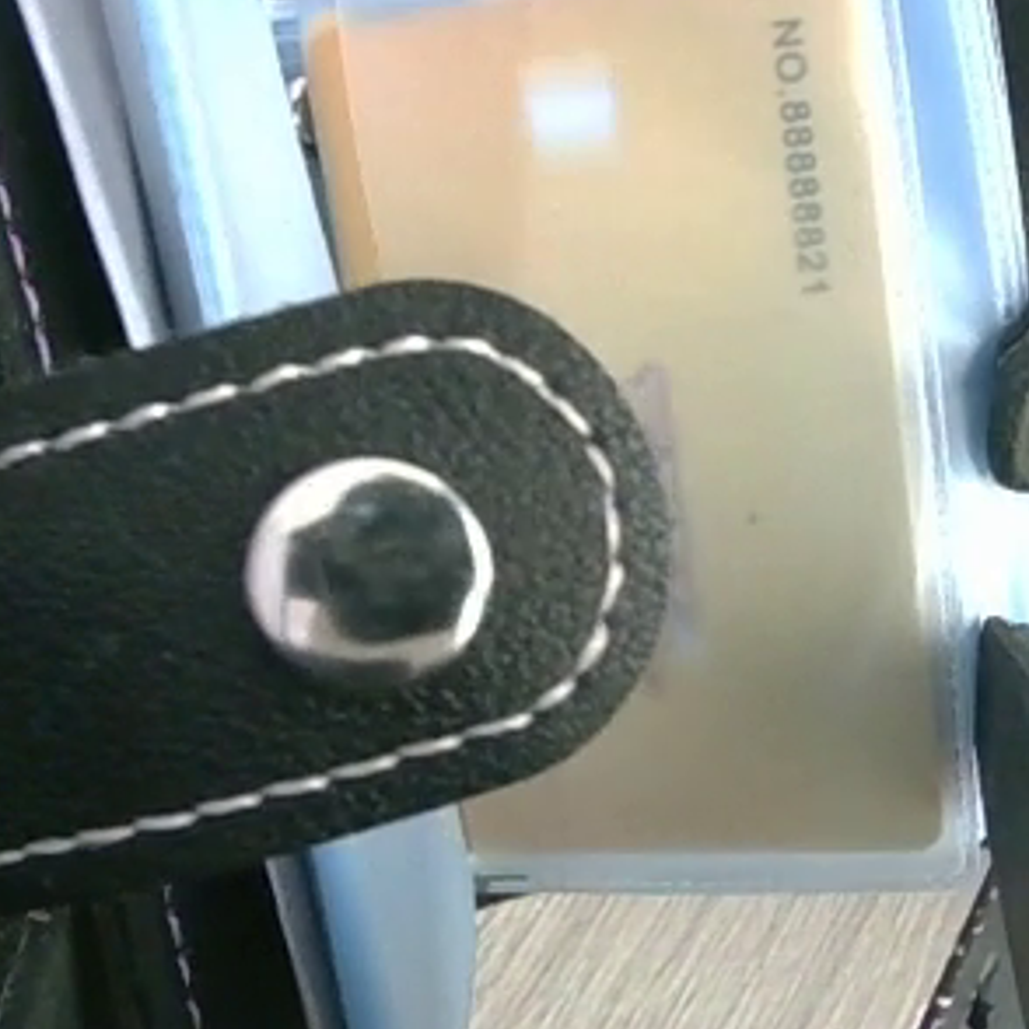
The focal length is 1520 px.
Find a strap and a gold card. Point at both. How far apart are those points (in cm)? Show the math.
Strap: at (78, 743), depth ≈ 6.7 cm
Gold card: at (614, 148), depth ≈ 13.3 cm
Difference across the image ≈ 4.5 cm
Depth difference = 13.3 − 6.7 = 6.6 cm
Straight-line distance = √(difference across the image² + depth difference²) = √(4.5² + 6.6²) = 8.0 cm
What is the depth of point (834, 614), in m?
0.139
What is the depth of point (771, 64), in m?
0.130
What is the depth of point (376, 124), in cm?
13.4
